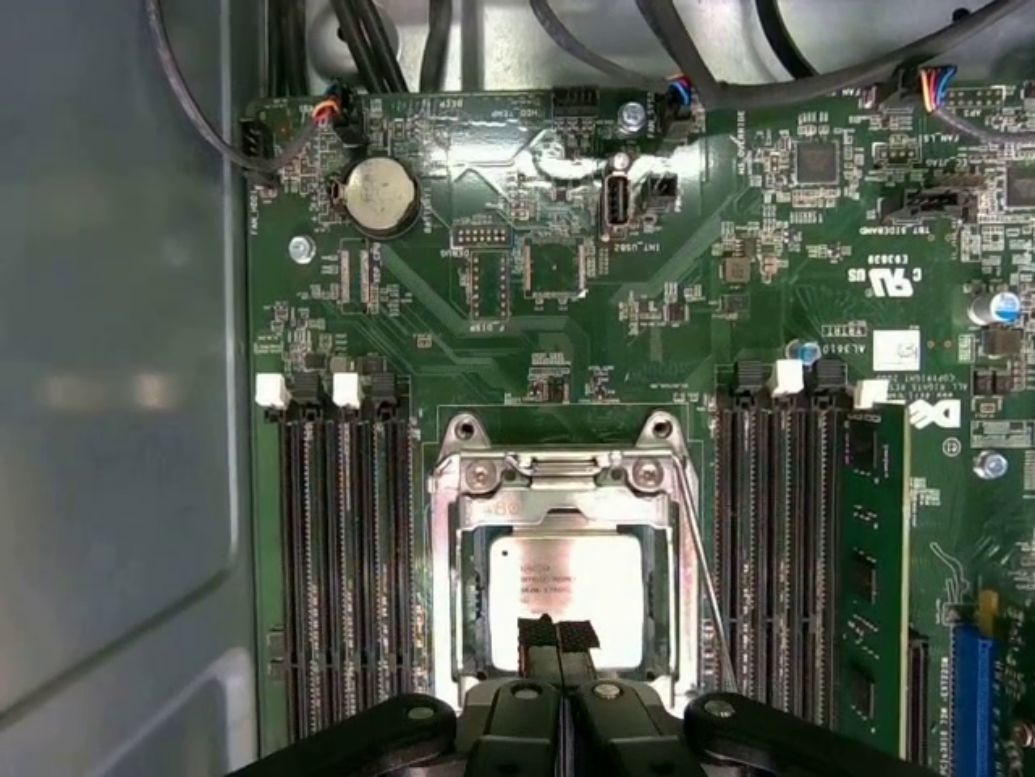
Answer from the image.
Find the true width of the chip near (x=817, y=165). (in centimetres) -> ~1.2 centimetres.
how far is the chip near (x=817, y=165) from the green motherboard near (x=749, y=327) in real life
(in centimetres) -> ~4.9 centimetres.
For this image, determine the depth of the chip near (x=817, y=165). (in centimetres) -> ~17.8 centimetres.
